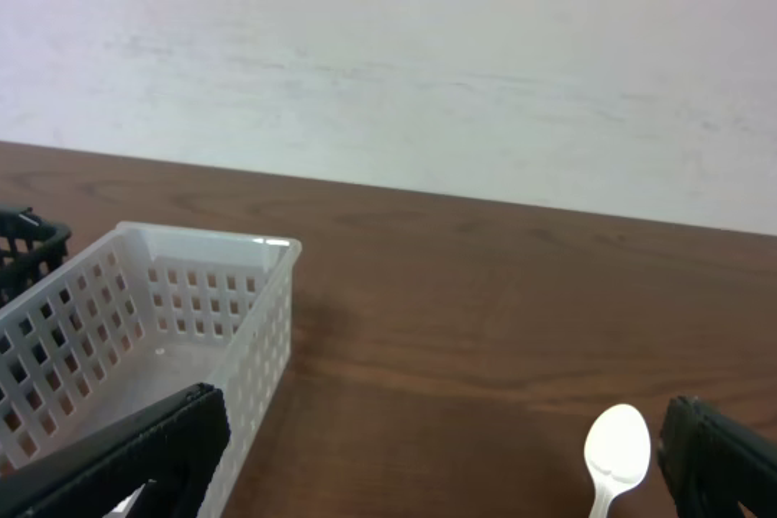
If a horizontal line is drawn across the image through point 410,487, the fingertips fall above it.
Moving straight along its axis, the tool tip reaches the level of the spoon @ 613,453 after 13.4 cm.
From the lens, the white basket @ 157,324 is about 33.4 cm away.
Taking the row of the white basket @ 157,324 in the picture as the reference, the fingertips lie below it.
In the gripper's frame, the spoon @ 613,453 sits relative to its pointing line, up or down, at 15.3 cm down.
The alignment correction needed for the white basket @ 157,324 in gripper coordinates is 20.5 cm left and 11.2 cm down.
